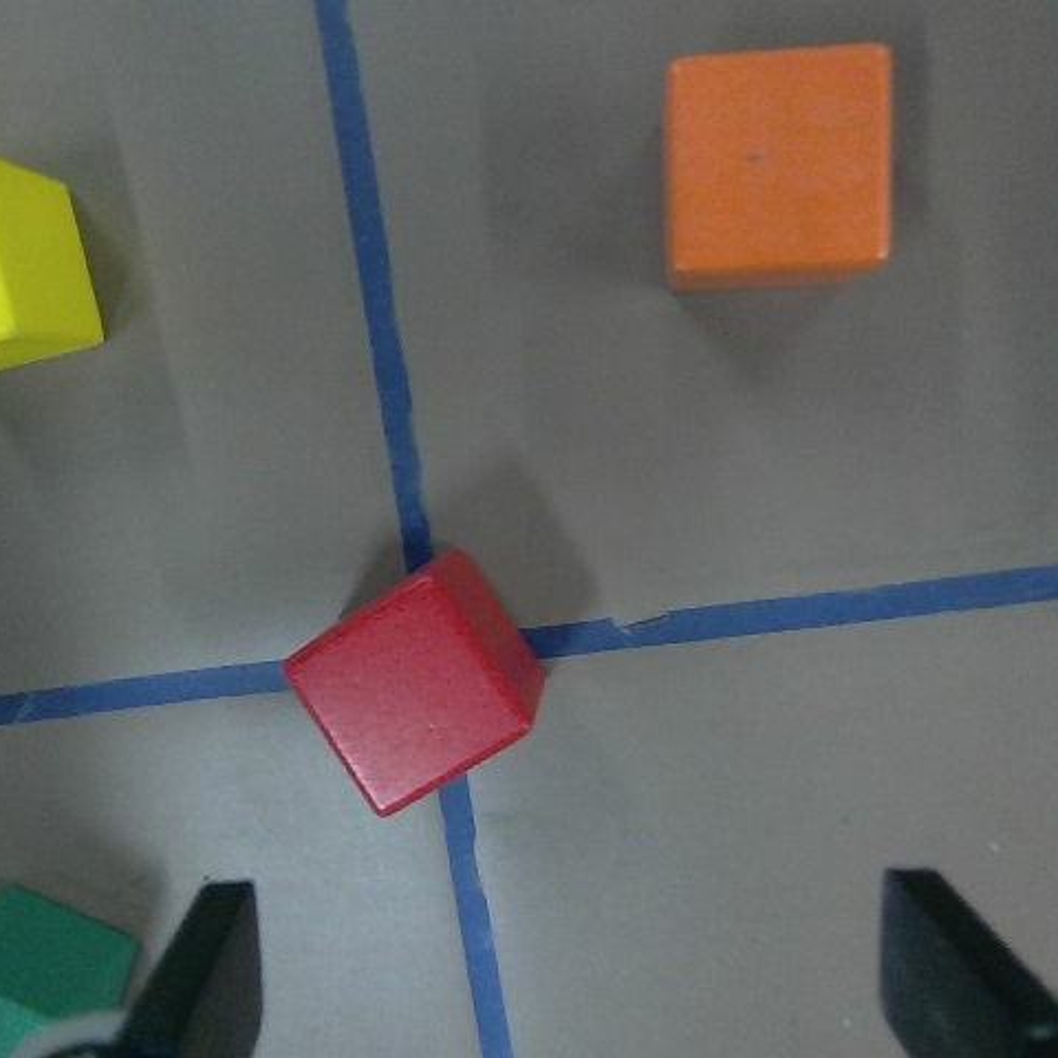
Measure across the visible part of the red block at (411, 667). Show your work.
True size ≈ 4.9 cm
Endpoints: (371, 605), (474, 763)
Size in the image = √((474 − 371)² + (763 − 605)²) = 189 px
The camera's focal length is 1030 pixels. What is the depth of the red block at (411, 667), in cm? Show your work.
Distance = focal length × true size ÷ size in the image = 1030 × 4.9 ÷ 189 = 26.7 cm
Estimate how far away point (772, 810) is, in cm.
30.3
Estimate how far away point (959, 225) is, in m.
0.276
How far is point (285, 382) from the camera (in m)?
0.307
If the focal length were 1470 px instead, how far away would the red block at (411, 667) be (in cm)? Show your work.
Distance = focal length × true size ÷ size in the image = 1470 × 4.9 ÷ 189 = 38.1 cm
